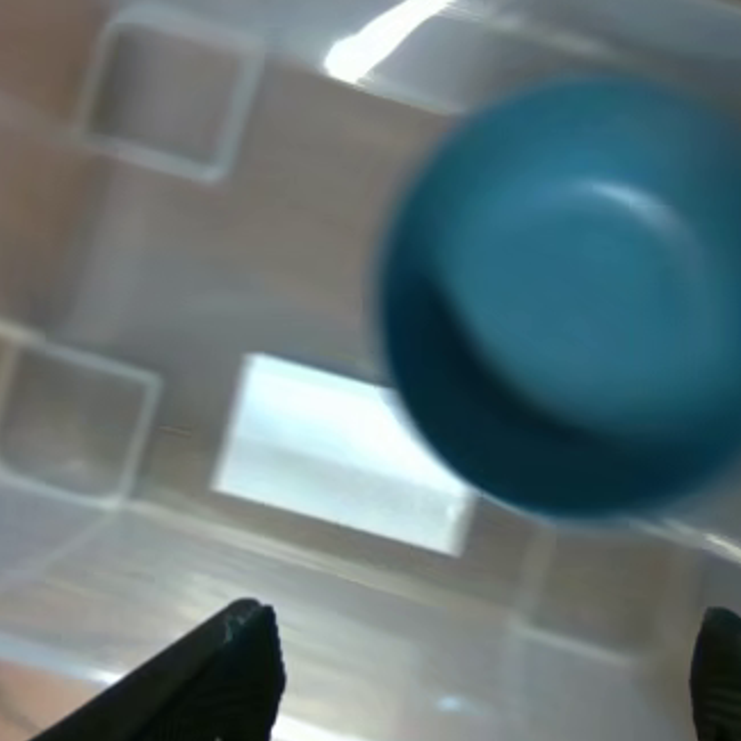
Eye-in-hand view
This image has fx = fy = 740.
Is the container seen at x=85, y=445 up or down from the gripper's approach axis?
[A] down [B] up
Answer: A
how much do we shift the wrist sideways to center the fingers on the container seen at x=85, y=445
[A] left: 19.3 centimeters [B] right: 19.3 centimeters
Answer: A
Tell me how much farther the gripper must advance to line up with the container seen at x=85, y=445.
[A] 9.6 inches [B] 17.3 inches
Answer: A
